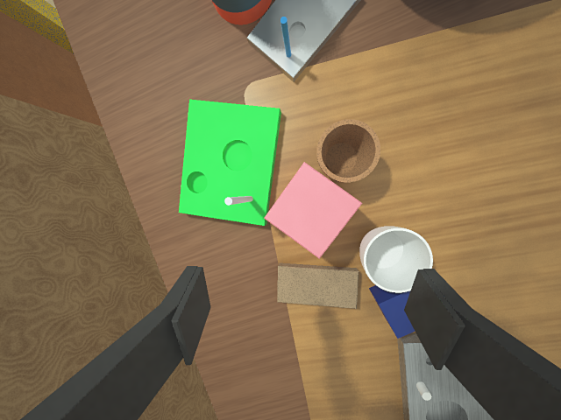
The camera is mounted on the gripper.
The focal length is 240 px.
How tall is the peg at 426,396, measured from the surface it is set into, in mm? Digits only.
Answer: 11
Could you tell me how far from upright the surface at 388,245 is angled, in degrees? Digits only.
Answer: 90
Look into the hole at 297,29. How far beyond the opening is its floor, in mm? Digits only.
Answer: 4
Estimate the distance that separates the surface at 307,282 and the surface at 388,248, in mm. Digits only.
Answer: 78
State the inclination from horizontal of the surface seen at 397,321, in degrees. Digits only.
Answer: 0
